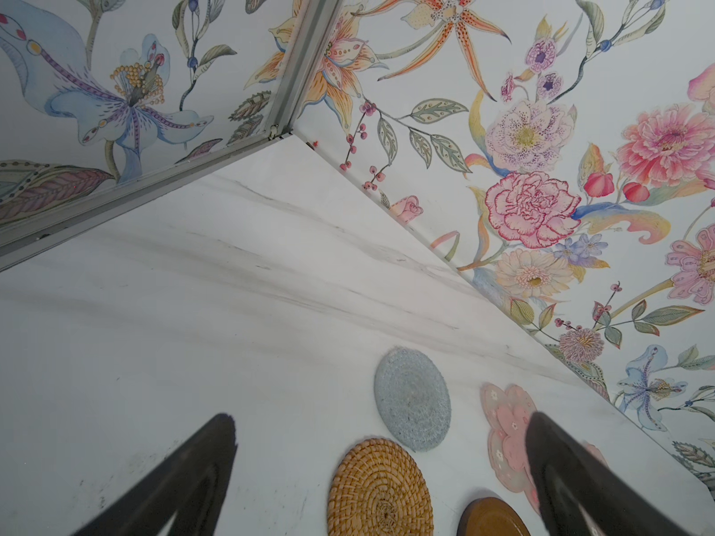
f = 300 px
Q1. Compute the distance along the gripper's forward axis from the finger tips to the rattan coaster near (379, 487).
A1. 9.5 cm.

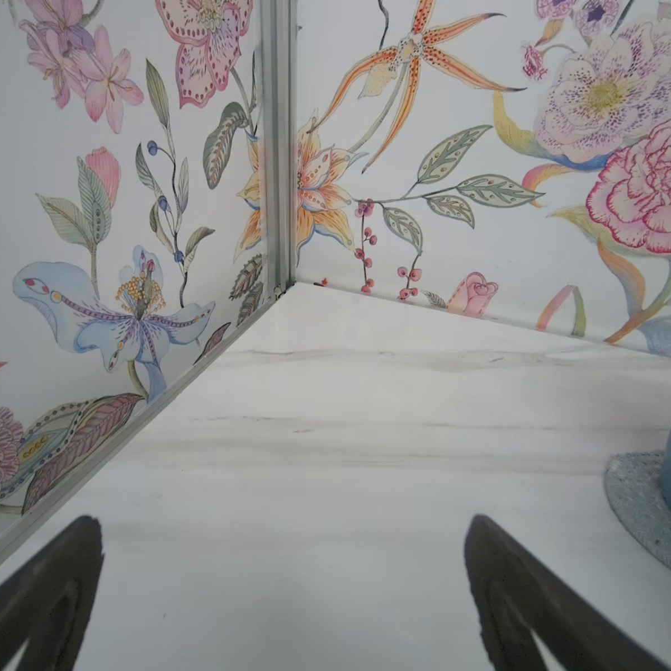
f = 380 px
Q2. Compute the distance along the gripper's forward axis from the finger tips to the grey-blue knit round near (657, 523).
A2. 9.8 cm.

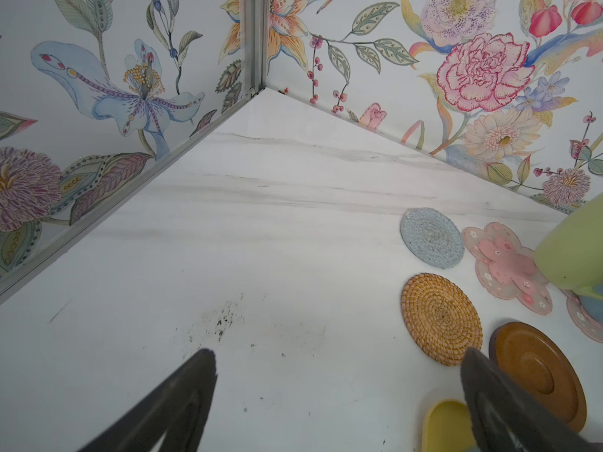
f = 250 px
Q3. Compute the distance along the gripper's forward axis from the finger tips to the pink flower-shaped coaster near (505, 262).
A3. 26.9 cm.

